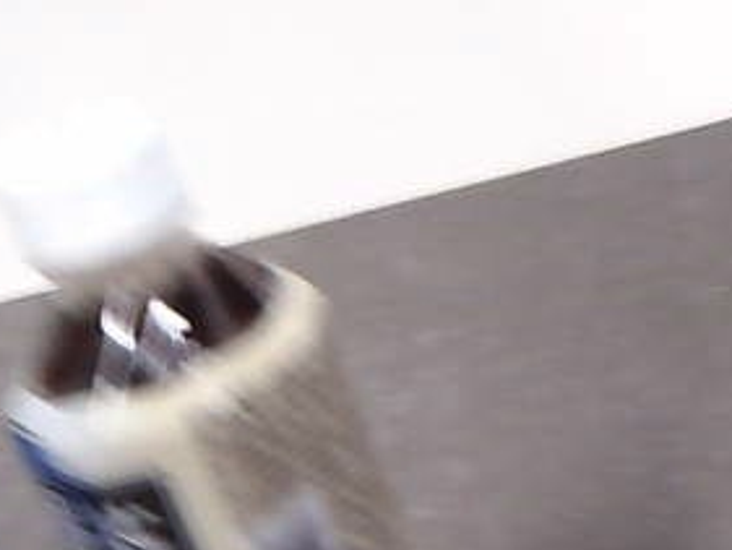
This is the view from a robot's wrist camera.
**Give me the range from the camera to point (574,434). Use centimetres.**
About 45.9 centimetres.

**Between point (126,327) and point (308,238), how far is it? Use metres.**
About 0.538 metres.

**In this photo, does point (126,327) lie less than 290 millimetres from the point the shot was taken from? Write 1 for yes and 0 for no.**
1

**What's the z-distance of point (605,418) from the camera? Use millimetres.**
About 461 millimetres.

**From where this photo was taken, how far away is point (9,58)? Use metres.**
About 0.741 metres.

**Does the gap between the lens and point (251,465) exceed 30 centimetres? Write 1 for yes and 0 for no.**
0

